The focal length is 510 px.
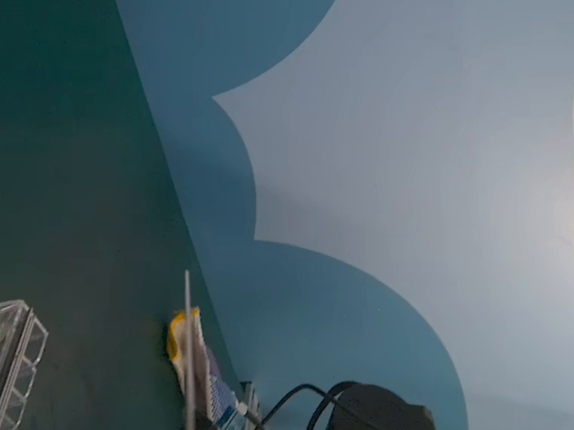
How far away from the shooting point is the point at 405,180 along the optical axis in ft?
2.440

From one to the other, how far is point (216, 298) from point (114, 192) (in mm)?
371

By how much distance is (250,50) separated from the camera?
2.214 ft

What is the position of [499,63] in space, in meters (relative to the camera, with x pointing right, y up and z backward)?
(0.252, 0.176, -0.681)

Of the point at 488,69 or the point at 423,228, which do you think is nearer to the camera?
the point at 488,69

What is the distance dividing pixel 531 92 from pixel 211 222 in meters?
0.450

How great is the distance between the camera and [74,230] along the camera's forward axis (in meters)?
0.401

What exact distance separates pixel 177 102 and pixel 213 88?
0.056m

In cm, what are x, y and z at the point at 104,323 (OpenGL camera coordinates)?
(-16.2, -9.0, -42.5)

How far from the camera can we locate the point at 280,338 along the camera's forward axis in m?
0.853

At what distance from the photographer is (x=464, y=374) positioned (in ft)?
2.839

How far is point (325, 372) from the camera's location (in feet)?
2.873

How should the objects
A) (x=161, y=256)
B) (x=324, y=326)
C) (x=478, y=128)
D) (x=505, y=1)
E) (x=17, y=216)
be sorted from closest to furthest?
(x=17, y=216)
(x=161, y=256)
(x=505, y=1)
(x=478, y=128)
(x=324, y=326)

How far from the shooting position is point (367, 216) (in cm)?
76.7

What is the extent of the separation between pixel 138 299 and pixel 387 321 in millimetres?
451

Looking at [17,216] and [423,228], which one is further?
[423,228]

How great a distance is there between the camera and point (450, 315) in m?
0.826

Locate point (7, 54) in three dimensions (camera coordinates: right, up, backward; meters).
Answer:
(-0.215, 0.114, -0.347)

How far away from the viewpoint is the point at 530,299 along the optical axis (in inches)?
31.90

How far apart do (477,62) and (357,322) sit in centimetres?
39.0

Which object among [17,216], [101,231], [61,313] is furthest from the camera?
[101,231]

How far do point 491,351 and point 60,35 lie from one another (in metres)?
0.737
